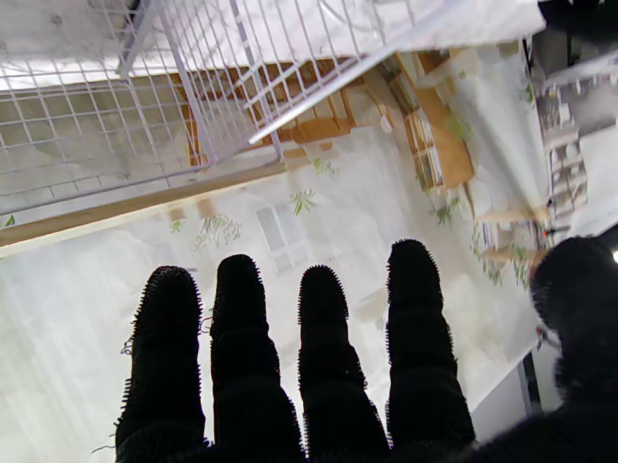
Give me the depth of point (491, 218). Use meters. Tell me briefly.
Relative to the camera, point (491, 218) sits at a depth of 1.236 m.
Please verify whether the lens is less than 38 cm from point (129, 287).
No
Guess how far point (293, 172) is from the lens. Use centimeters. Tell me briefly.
Relative to the camera, point (293, 172) sits at a depth of 82.1 cm.
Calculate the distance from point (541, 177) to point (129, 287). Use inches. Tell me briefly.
A straight line from point (541, 177) to point (129, 287) would be 58.2 in long.
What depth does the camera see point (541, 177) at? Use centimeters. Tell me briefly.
The z-distance from the camera to point (541, 177) is 135.4 cm.
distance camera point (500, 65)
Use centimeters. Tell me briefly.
The camera sees point (500, 65) at a depth of 124.3 cm.
